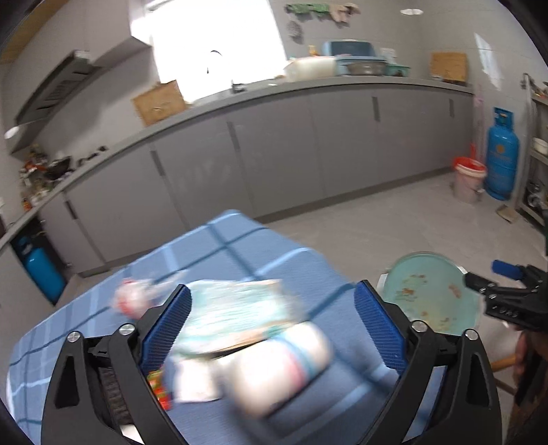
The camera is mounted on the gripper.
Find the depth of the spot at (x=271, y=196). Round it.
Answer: 121 centimetres
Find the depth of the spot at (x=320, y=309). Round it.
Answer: 23 centimetres
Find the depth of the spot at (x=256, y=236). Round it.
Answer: 39 centimetres
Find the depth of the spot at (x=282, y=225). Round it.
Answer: 127 centimetres
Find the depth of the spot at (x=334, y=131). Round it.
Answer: 106 centimetres
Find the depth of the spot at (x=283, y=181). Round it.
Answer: 117 centimetres
